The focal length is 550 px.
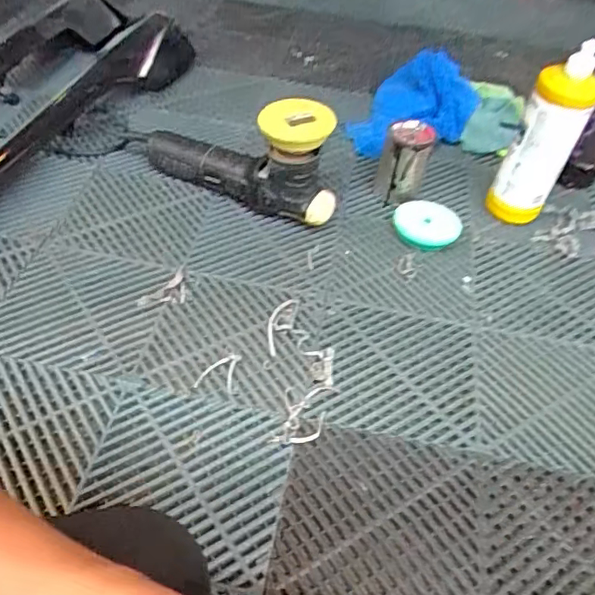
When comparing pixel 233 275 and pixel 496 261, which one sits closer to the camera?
pixel 233 275

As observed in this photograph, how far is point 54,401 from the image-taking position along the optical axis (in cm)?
58.9

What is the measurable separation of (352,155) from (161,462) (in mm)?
688

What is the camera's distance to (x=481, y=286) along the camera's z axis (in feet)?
2.645

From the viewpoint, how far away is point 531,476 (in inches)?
23.03

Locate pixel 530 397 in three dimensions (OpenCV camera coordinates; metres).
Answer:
(0.281, 0.123, 0.672)

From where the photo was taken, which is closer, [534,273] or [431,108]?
[534,273]

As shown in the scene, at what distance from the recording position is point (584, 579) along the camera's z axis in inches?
20.08

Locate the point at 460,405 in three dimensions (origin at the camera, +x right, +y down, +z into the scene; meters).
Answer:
(0.190, 0.127, 0.645)

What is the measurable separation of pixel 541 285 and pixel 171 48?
108.0 cm

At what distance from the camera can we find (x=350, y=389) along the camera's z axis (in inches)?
25.57

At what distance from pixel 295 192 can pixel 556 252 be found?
1.319ft

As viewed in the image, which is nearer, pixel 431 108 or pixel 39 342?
pixel 39 342

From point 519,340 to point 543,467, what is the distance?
0.195 meters

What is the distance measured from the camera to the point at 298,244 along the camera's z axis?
0.827 m

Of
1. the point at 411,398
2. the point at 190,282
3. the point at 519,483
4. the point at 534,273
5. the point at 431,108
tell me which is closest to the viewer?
the point at 519,483

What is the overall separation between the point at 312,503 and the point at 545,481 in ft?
0.834

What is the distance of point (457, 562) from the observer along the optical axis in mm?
510

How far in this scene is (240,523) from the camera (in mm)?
510

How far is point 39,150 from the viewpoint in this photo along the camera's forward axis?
0.943m

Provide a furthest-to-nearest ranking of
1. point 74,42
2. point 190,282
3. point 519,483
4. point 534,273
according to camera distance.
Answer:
point 74,42 → point 534,273 → point 190,282 → point 519,483

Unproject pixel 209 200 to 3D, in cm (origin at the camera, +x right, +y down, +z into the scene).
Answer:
(-13.8, -14.6, 88.6)

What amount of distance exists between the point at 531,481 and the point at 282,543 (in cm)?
27.8
